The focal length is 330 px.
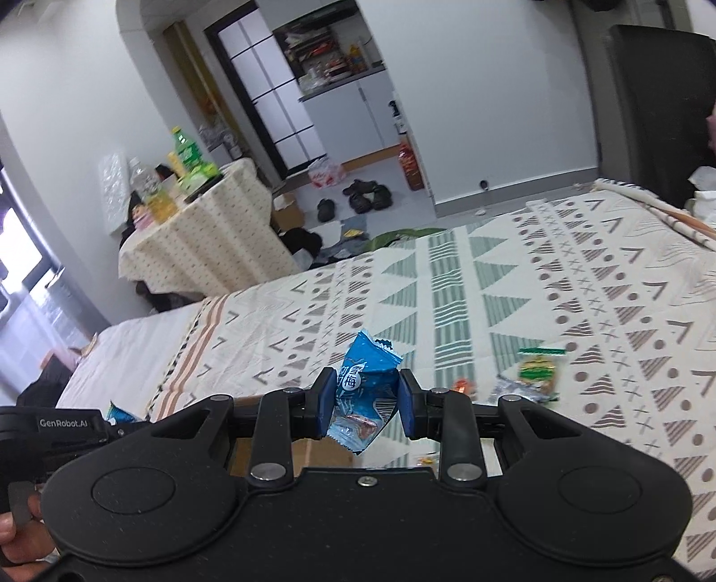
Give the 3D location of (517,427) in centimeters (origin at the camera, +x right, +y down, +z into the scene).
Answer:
(3.8, 3.3, 7.2)

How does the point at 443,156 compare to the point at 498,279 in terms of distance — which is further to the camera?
the point at 443,156

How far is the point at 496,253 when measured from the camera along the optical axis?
55.9 centimetres

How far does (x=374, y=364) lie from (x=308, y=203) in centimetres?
250.2

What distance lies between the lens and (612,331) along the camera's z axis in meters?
0.347

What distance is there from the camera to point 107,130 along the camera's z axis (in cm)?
129.4

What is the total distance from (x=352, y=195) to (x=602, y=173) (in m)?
1.463

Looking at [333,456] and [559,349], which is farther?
[559,349]

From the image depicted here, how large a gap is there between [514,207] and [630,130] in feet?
3.289

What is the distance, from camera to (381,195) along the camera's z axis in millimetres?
1920

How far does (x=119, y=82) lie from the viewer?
1.152 metres

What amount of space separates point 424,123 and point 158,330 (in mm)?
1388

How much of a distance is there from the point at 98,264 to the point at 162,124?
0.815m

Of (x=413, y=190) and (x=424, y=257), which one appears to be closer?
(x=424, y=257)

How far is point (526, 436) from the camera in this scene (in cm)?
6.7

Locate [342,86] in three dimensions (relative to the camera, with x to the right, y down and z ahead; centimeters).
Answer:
(-18.5, -163.7, 226.7)

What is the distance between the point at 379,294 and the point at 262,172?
311.3 centimetres

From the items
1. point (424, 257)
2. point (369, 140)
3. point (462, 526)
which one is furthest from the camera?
point (369, 140)

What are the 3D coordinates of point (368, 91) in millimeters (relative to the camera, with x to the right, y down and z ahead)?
(16, -1587, 2273)

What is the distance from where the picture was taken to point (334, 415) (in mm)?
128

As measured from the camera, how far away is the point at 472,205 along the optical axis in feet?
5.126

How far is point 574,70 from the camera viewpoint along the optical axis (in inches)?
40.98

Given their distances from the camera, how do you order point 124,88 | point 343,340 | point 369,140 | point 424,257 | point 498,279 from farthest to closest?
point 369,140
point 124,88
point 424,257
point 343,340
point 498,279
